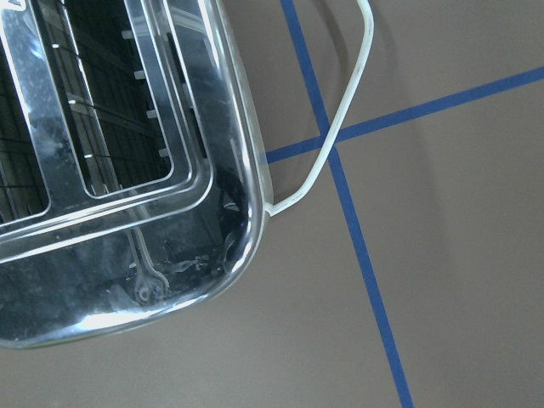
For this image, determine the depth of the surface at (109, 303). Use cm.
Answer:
The depth is 16.7 cm.
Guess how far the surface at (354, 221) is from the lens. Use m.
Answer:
It's roughly 0.347 m from the lens.
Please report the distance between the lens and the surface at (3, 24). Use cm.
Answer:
16.0 cm or so.
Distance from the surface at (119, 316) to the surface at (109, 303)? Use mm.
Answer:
About 7 mm, straight-line.
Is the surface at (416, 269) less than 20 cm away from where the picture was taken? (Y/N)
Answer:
N
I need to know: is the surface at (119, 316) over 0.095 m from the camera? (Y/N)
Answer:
Y
